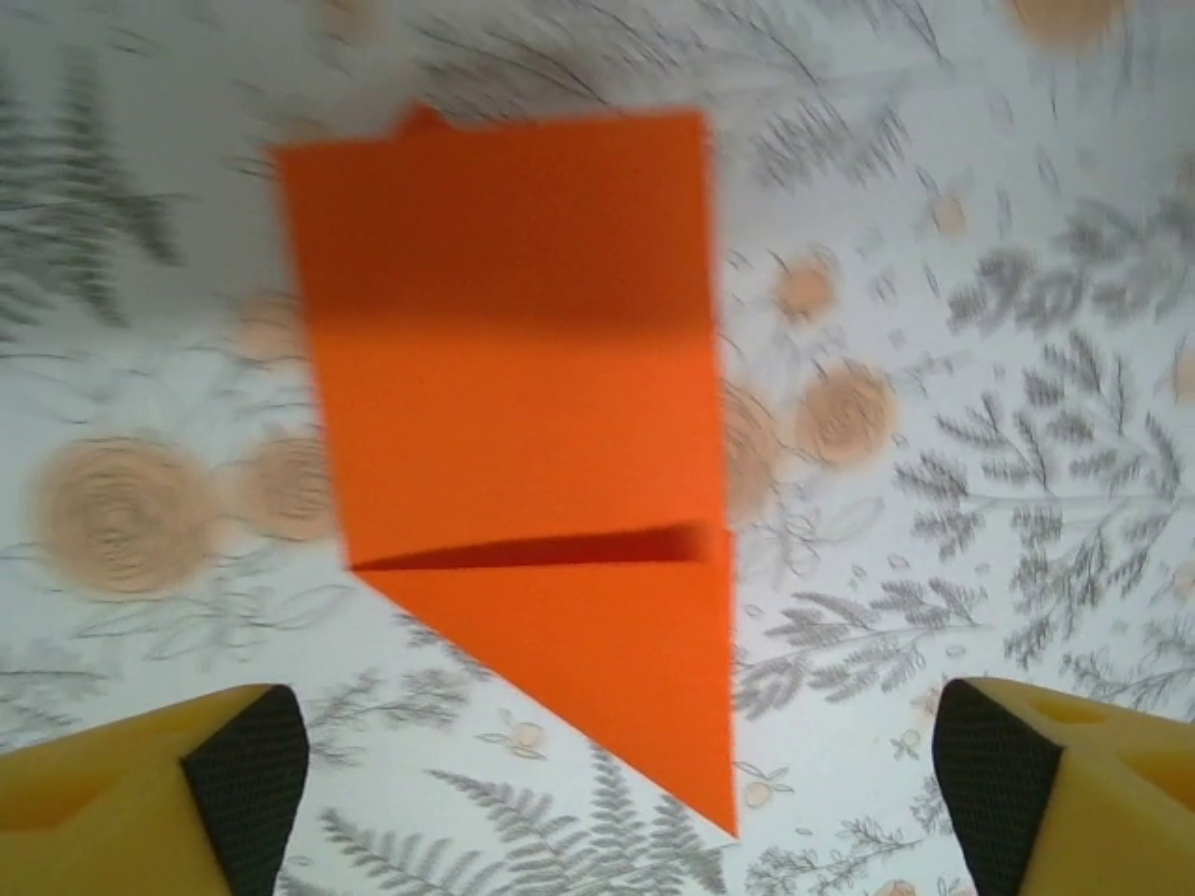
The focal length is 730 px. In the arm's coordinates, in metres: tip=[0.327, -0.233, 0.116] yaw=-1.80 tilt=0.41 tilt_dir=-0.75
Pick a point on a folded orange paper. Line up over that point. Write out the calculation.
Folded orange paper: at (542, 504)
Spot straight below the gripper: (534, 544)
Offset right in the picture ≈ 0.003 m
Offset up in the picture ≈ 0.011 m
Picture right, in the arm's axes = (cos(yaw), sin(yaw)) = (cos(-1.80), sin(-1.80)) = (-0.227, -0.974)
Picture up, in the arm's axes = (-sin(yaw), cos(yaw)) = (0.974, -0.227)
Move = offset right × picture right + offset up × picture up = 0.003 × (-0.227, -0.974) + 0.011 × (0.974, -0.227) = (0.010, -0.005) m
New position = tip + move = (0.327, -0.233) + (0.010, -0.005) = (0.337, -0.238) m
Distance to move = √(0.010² + (-0.005)²) = 0.011 m
Lined up to begin with (within 0.02 m)? 0.011 < 0.02, so yes
